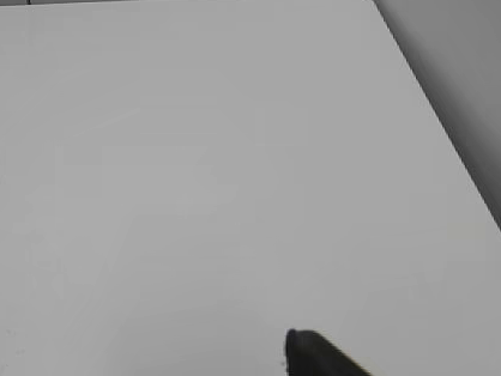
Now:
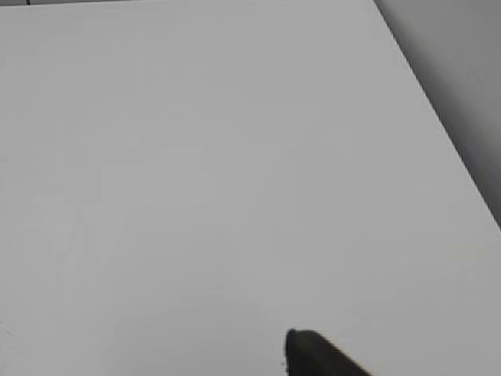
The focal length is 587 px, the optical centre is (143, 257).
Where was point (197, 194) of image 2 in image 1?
[197, 194]
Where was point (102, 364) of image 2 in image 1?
[103, 364]
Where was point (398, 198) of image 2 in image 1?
[398, 199]
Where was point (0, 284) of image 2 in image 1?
[1, 284]
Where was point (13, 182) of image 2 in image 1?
[14, 182]
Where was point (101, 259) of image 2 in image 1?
[101, 259]
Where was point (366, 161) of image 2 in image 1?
[366, 161]
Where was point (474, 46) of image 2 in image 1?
[474, 47]
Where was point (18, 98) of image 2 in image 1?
[19, 98]
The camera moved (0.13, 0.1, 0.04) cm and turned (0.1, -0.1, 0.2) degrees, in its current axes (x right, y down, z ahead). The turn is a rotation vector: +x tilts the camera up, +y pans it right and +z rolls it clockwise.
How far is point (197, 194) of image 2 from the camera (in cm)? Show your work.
In image 1: (197, 194)
Lens distortion: small
Corrected for the turn = (197, 194) rotated by (-0.1, 0.1, -0.2) degrees = (198, 195)
Parallax in x = 198 - 197 = 1 px, too small to triangulate
Depth ~ 48.7 cm
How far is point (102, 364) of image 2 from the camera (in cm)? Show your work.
In image 1: (103, 364)
Lens distortion: small
Corrected for the turn = (103, 364) rotated by (-0.1, 0.1, -0.2) degrees = (104, 365)
Parallax in x = 104 - 102 = 2 px, too small to triangulate
Depth ~ 39.2 cm
